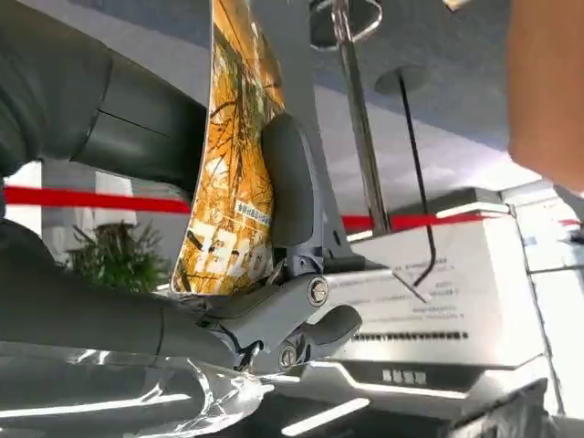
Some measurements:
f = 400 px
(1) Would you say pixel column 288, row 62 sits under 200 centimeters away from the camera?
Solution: Yes
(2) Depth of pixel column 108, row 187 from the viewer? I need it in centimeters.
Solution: 262.4 centimeters
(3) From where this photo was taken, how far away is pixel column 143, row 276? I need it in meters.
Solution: 2.607 meters
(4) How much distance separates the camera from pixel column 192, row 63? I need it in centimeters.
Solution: 175.8 centimeters
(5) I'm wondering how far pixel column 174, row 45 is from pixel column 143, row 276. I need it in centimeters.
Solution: 156.2 centimeters
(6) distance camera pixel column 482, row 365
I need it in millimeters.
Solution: 4281 millimeters
